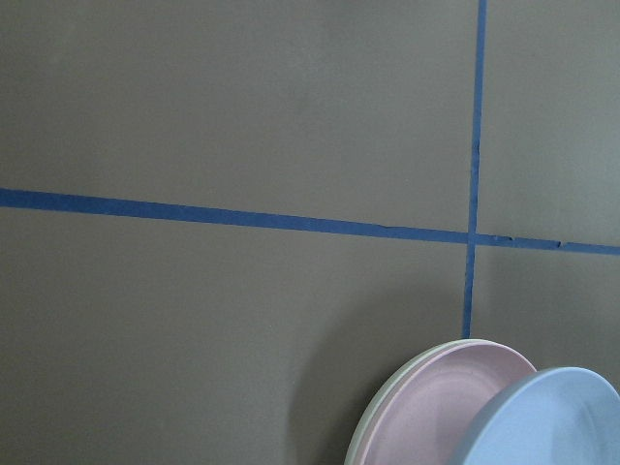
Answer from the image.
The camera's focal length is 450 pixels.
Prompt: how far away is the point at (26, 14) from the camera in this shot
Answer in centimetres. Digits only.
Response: 24.9

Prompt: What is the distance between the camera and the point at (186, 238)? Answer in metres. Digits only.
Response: 0.290

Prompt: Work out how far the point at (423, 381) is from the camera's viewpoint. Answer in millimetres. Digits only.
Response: 352

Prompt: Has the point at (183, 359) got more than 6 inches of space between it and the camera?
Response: Yep

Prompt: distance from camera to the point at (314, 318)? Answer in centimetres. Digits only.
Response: 33.3

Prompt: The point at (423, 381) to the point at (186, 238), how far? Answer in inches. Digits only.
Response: 8.3

